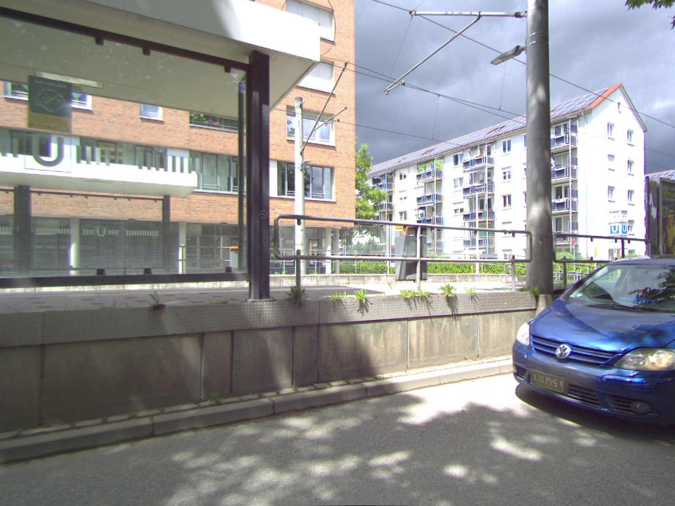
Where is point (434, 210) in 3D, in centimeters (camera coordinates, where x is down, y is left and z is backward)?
(-516, -1214, -5126)

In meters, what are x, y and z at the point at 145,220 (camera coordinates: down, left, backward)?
(-0.29, 1.74, -3.92)

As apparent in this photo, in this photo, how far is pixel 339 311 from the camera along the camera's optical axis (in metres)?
4.64

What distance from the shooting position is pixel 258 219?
4322mm

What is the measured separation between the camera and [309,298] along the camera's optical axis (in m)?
4.64

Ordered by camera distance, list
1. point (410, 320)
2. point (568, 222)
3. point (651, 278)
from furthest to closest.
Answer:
point (568, 222) → point (651, 278) → point (410, 320)

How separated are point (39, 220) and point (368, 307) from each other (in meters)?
3.20

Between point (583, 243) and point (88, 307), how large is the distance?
129 feet

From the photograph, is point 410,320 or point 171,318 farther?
point 410,320

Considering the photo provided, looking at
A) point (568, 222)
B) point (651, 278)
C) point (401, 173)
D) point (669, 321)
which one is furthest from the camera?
point (401, 173)

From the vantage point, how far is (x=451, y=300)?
5346mm

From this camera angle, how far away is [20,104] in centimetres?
353

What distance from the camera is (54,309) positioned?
3.65 metres

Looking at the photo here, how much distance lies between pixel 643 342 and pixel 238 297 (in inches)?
166

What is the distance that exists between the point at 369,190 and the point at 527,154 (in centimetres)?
3156

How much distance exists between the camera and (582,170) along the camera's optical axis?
116 feet

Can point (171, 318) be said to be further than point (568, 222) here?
No

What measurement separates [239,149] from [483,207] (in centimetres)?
4129

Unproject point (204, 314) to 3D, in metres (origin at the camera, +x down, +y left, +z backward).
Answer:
(0.56, 1.23, -3.98)

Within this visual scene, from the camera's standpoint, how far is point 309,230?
2345 cm

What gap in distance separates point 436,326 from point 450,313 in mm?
292

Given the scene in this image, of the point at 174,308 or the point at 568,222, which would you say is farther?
the point at 568,222

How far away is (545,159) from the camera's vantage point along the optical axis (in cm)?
631
